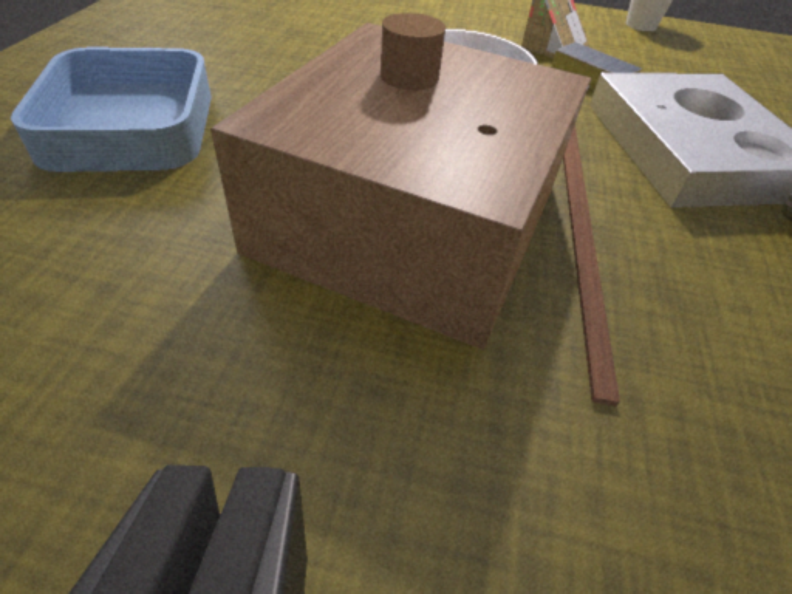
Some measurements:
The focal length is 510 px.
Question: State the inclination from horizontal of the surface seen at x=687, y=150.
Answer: 0 degrees

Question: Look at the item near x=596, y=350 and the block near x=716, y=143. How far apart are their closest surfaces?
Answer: 2 cm

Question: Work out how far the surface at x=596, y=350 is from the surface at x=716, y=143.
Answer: 20 cm

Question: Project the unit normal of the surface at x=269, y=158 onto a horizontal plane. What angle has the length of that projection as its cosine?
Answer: 0 degrees

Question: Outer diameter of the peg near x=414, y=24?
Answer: 3 cm

